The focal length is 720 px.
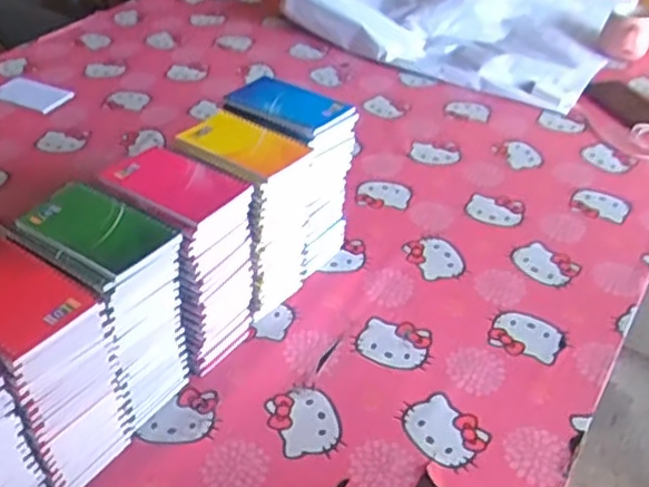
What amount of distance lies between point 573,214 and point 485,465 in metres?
0.51

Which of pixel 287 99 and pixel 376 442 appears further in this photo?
pixel 287 99

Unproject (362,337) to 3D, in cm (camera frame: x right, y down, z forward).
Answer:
(4.3, 10.9, 83.9)

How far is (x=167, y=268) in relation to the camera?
648mm

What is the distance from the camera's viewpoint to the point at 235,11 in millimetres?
1622

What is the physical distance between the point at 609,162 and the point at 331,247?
57.9cm

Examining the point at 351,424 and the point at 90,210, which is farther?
the point at 351,424

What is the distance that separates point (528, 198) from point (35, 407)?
0.81m

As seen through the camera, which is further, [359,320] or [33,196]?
[33,196]

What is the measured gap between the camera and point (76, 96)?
1.28 m

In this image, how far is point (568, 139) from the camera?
130.6cm

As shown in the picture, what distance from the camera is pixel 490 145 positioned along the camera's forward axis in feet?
4.08

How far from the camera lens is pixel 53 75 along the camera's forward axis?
1385mm

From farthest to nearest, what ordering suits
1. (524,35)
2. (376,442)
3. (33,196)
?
(524,35) > (33,196) > (376,442)

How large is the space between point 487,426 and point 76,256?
1.449 feet

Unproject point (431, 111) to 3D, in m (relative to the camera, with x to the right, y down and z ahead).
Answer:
(0.199, -0.247, 1.365)

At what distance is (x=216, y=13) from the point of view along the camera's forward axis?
62.71 inches

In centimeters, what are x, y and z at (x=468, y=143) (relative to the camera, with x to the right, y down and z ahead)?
(24.3, -17.1, 124.2)

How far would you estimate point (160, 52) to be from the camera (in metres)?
1.49

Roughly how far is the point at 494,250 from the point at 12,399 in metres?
0.67

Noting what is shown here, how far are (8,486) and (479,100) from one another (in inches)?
42.78

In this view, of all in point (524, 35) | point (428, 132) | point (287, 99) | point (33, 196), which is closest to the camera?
point (287, 99)

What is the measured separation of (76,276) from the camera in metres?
0.59
